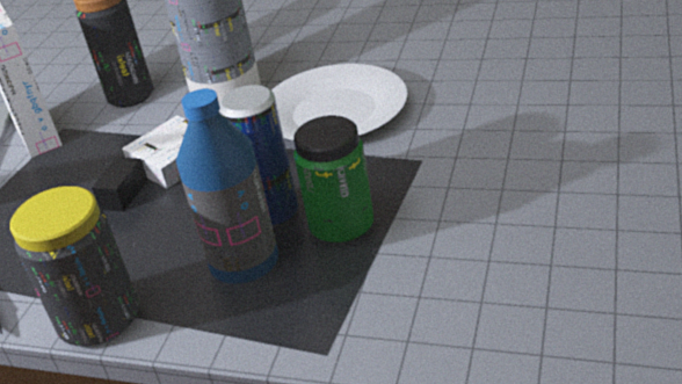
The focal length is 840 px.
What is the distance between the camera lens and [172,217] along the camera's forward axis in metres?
0.86

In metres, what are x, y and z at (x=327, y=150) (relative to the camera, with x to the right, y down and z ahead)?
(-0.012, -0.036, 0.729)

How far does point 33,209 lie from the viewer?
68.5 cm

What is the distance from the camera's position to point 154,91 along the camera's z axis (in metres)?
1.09

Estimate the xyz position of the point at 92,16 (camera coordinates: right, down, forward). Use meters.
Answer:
(-0.295, -0.208, 0.991)

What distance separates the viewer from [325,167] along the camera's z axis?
0.74 metres

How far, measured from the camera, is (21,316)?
772mm

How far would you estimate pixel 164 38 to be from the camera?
48.08 inches

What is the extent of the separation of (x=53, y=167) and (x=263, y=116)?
0.35 meters

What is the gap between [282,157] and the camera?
79.1cm

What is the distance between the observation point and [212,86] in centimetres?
100.3

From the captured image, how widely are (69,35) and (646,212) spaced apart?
899mm

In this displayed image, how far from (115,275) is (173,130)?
283 mm

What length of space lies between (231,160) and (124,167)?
24.6 cm

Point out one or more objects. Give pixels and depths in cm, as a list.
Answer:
- jar (333, 178): 74.3 cm
- plate (340, 95): 100.6 cm
- bottle (225, 193): 70.7 cm
